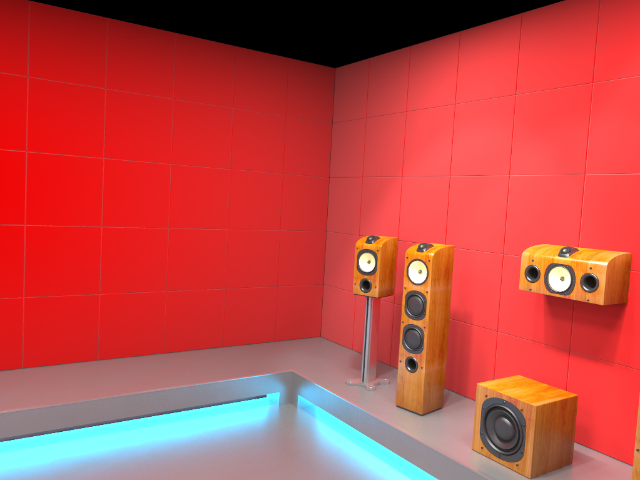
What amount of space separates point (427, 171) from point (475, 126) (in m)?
0.51

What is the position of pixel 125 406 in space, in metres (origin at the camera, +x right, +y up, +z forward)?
(-1.22, -1.04, 3.48)

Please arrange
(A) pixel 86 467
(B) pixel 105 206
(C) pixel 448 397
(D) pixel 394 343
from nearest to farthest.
(A) pixel 86 467 < (C) pixel 448 397 < (B) pixel 105 206 < (D) pixel 394 343

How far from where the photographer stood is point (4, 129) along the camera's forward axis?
368 cm

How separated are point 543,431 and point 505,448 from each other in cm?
21

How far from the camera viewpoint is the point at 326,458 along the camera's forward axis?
130 inches

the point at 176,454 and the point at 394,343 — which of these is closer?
the point at 176,454

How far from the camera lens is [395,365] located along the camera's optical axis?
4.37 meters

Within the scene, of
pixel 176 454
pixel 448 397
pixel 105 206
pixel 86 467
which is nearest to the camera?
pixel 86 467

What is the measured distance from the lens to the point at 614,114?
295 centimetres

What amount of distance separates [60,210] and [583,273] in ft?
11.1

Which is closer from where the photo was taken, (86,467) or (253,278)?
(86,467)

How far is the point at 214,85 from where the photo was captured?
446 cm

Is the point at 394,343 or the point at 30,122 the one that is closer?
the point at 30,122

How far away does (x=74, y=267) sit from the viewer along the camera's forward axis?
3.99m

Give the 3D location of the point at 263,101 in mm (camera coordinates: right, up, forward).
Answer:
(-483, 1173, 4707)

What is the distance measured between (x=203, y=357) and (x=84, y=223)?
4.43 feet

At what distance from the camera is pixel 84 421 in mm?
3351

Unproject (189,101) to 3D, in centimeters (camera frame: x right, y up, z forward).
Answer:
(-103, 109, 436)

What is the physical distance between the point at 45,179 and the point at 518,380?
3309 mm

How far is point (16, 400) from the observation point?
10.7ft

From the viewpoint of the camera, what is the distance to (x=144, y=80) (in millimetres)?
4152

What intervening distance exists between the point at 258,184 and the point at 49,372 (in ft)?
7.02
